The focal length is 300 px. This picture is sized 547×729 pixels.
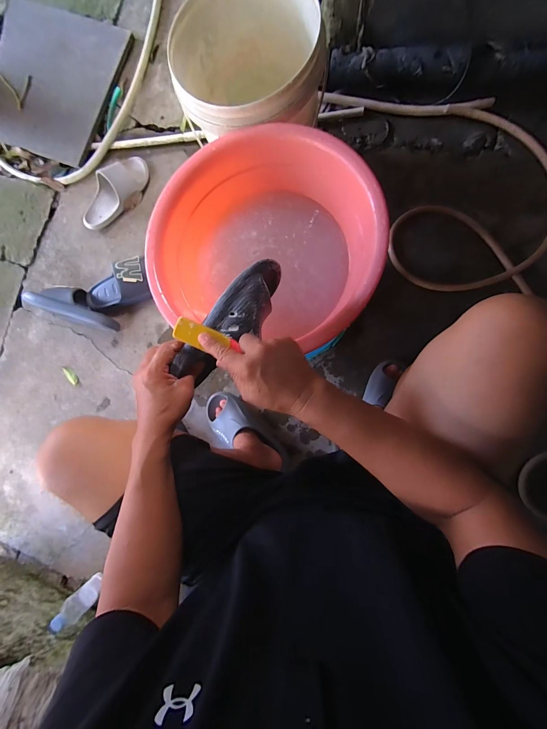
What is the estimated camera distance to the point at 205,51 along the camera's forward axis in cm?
67.0

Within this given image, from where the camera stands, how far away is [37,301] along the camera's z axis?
87.4cm

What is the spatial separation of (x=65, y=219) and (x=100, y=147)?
26.6cm

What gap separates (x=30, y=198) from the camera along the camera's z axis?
3.315ft

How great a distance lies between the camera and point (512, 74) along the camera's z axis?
707 mm

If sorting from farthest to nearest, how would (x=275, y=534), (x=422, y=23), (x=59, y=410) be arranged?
(x=59, y=410), (x=422, y=23), (x=275, y=534)

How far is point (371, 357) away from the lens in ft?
2.69

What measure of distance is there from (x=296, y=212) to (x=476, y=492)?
0.61 m

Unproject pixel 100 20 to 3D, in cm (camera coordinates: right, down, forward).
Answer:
(-58.4, -116.2, 99.7)

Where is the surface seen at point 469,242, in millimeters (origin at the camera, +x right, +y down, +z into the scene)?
(520, -325, 785)

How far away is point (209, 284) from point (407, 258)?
1.816 ft

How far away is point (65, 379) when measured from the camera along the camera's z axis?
961 millimetres

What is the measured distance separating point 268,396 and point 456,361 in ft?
0.82

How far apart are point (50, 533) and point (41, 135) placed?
1.30 meters

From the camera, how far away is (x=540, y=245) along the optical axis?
73.0cm

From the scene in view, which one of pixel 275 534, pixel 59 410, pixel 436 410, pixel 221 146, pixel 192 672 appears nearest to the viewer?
pixel 192 672

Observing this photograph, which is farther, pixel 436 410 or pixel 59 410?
pixel 59 410

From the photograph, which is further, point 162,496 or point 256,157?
point 256,157

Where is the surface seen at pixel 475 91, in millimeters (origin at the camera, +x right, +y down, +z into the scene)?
(512, -693, 750)

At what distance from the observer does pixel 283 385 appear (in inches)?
14.73

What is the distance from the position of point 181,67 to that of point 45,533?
1.30 m

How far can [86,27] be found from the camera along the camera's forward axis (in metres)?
0.99

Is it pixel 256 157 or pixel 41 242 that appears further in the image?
pixel 41 242
